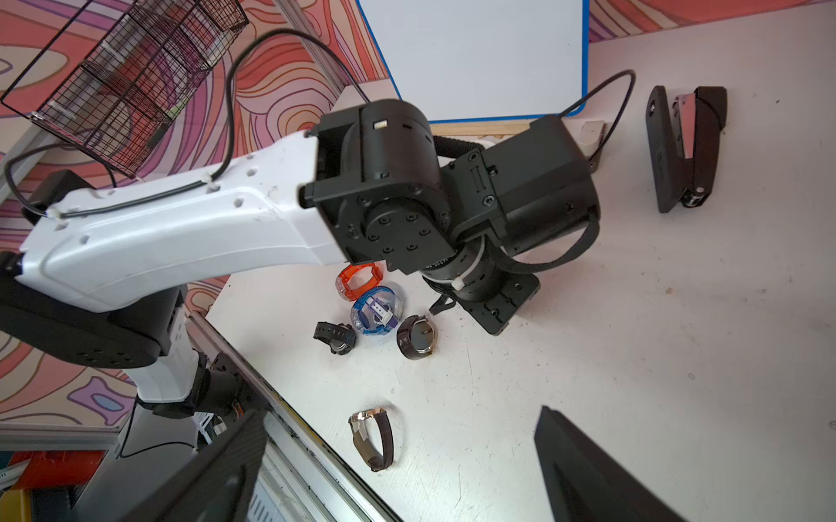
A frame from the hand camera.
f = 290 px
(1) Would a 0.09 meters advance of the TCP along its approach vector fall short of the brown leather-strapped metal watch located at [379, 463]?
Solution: yes
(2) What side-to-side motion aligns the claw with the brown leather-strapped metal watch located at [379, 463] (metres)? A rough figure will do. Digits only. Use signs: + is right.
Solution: -0.03
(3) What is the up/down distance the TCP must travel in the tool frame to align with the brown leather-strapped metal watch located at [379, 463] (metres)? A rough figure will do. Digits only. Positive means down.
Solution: +0.27
